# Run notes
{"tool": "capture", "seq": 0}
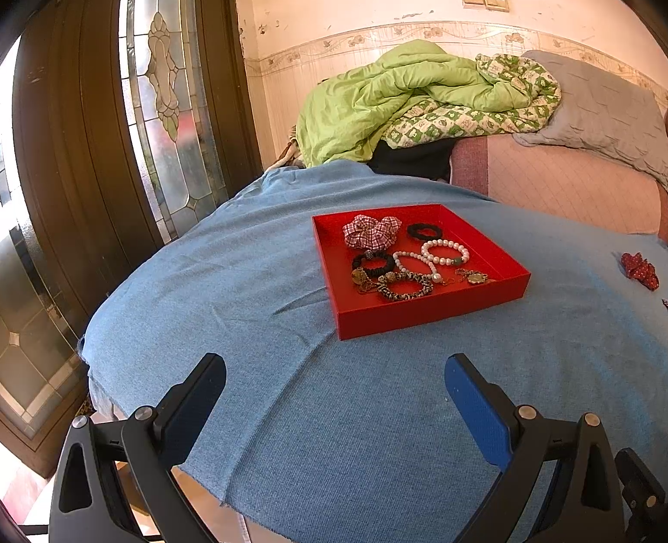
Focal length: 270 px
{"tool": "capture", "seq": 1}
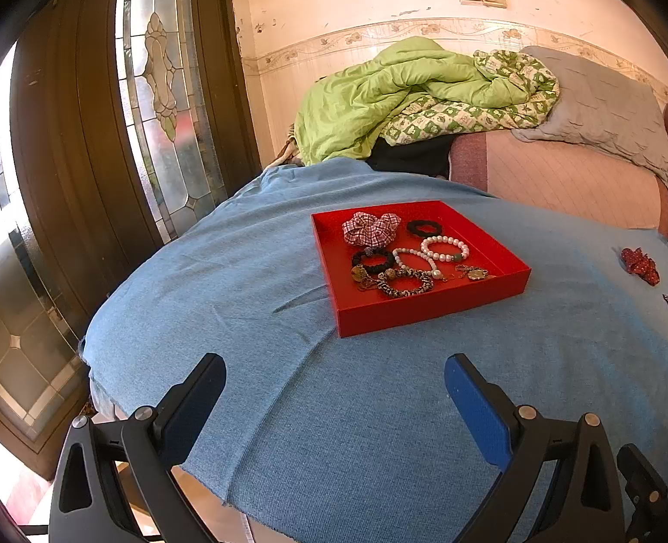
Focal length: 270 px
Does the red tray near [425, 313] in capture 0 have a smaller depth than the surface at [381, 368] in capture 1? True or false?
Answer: false
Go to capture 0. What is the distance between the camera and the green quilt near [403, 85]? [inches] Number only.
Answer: 23.6
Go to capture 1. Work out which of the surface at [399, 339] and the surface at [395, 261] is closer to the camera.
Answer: surface at [399, 339]
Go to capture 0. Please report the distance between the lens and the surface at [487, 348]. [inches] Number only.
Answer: 8.5
